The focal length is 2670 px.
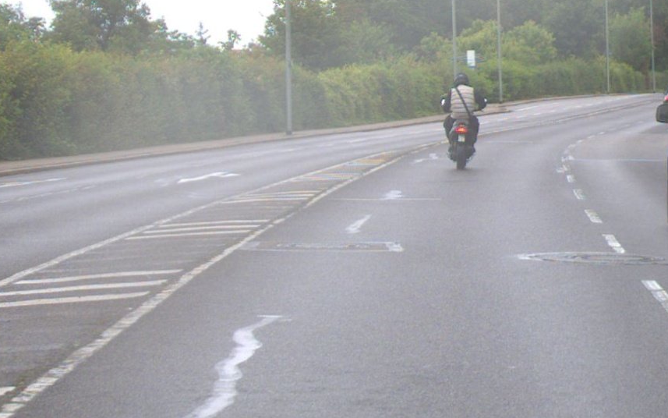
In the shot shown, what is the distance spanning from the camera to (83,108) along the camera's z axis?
2432 inches

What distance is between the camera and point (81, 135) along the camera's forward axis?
62.7 meters

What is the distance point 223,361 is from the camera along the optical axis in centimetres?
1329

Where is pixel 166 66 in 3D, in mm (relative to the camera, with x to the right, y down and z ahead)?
(-4647, -3908, 74148)

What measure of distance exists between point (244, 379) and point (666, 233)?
11580 millimetres

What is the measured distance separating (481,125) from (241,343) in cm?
3129

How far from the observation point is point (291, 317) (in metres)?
15.3

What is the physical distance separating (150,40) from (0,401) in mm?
60025

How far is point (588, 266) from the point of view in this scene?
19.2m

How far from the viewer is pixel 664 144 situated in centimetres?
2359

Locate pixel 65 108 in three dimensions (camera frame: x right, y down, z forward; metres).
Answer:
(-6.09, -2.27, 60.86)

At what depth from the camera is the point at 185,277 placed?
59.0 ft

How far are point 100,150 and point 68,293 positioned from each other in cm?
3994

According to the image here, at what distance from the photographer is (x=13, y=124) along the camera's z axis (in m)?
57.7

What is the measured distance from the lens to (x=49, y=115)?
60.3 meters

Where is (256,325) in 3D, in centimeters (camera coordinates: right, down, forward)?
(-42, 64, 1478)
